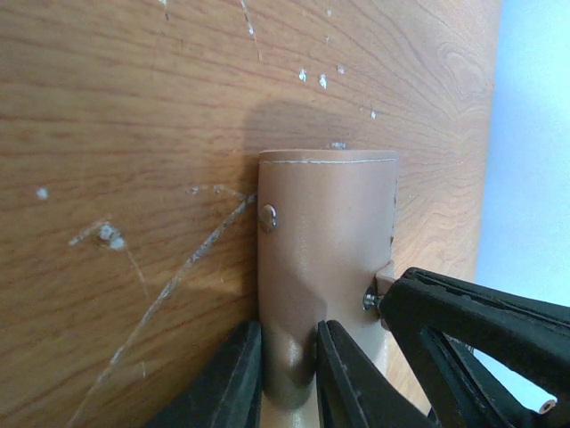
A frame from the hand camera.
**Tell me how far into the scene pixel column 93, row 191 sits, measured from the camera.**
about 2.3 inches

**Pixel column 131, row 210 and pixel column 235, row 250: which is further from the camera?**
pixel column 235, row 250

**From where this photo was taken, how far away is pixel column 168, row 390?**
about 3.0 inches

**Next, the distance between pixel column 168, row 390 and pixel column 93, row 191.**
about 1.9 inches

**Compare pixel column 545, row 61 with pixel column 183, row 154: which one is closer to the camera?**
pixel column 183, row 154

